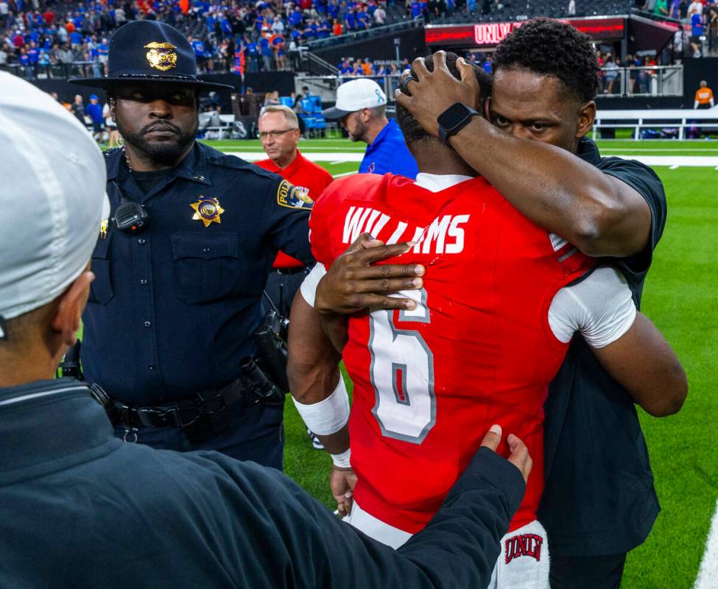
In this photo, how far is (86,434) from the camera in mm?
792

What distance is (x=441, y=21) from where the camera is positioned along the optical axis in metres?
30.1

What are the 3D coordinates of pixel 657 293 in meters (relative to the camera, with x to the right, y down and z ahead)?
(2.88, -0.01, 6.98)

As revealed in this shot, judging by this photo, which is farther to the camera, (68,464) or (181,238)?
(181,238)

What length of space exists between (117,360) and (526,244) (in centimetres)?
162

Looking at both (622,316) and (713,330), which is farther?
(713,330)

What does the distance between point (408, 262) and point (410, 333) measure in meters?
0.16

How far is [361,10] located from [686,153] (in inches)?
818

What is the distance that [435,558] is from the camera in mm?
1097

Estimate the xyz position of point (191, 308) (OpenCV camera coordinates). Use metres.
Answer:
(-0.60, 0.05, 2.58)

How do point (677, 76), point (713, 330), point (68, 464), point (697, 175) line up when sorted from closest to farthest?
point (68, 464), point (713, 330), point (697, 175), point (677, 76)

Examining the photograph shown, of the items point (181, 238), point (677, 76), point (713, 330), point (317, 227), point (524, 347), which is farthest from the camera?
point (677, 76)

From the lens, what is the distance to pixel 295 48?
29.9 metres

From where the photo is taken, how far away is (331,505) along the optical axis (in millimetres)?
3814

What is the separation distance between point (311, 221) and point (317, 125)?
22.3m

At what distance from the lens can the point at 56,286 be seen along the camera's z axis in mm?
809

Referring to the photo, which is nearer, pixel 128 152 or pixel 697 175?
pixel 128 152

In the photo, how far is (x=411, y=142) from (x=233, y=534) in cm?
109

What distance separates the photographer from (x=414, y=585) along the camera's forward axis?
104 centimetres

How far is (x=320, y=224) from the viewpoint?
185 cm

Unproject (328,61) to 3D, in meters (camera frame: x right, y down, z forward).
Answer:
(-1.26, -9.72, 30.22)

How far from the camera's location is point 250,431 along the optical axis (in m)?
2.69

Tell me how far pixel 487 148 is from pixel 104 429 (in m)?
1.00
